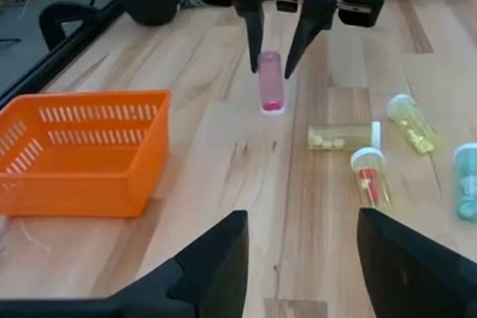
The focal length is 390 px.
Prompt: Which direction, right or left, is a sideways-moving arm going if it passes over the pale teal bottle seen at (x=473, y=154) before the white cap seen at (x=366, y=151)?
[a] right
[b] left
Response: b

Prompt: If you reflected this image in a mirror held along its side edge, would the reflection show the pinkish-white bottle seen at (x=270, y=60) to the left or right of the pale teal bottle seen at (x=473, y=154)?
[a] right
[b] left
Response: a

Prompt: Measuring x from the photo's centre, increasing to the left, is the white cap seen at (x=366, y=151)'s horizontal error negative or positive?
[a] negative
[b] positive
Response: a

